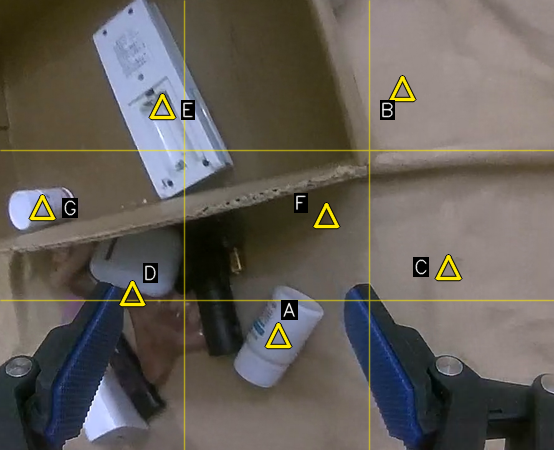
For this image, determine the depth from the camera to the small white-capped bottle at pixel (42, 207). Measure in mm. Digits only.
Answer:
224
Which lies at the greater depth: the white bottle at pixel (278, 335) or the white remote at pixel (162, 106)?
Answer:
white remote
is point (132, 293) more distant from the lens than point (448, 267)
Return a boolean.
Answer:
true
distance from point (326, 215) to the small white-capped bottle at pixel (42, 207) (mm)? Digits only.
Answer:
185
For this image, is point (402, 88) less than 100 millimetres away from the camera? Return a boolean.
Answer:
false
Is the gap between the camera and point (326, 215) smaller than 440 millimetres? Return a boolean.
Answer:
true
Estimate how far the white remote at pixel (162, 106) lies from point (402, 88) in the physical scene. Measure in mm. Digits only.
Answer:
133
